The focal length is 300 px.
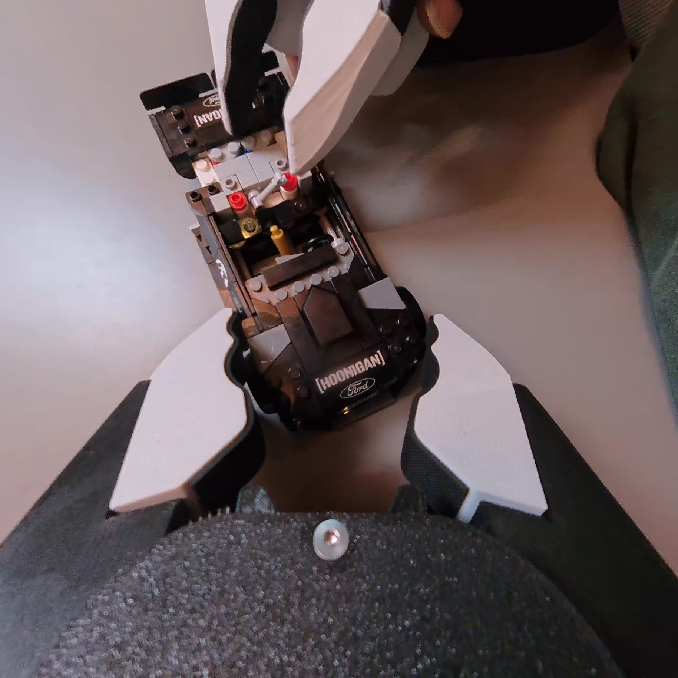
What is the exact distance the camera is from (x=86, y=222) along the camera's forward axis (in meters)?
0.150

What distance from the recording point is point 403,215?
16.2 centimetres

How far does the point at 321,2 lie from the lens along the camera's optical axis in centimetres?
8.6

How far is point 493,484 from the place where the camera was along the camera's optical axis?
6.2 cm

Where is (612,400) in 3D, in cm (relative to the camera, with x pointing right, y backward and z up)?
(13.7, -15.1, -3.1)

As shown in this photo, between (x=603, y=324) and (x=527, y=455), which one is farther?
(x=603, y=324)

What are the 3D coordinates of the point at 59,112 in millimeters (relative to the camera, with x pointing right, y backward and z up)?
(-151, -159, 123)

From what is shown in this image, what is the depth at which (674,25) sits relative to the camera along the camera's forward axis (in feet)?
0.458

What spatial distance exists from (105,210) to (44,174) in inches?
1.50

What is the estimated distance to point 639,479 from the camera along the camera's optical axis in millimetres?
145

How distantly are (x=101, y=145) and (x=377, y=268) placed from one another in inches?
6.45

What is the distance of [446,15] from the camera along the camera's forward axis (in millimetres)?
99

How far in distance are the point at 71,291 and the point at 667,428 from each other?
0.987 feet

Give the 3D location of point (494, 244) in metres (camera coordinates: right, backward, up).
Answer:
(0.085, -0.162, 0.052)

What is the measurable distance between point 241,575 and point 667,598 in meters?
0.187

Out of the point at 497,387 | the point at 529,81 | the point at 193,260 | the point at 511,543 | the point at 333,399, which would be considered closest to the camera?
the point at 511,543

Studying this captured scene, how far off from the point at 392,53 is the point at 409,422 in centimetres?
11.2

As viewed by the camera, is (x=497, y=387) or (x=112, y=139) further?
(x=112, y=139)

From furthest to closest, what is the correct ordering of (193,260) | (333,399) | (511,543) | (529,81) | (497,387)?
(529,81) > (193,260) > (333,399) > (497,387) > (511,543)

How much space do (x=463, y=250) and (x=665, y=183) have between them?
0.107 meters

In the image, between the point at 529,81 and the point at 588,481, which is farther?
the point at 529,81

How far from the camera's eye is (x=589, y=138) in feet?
0.578

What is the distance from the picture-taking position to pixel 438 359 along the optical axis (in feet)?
0.316
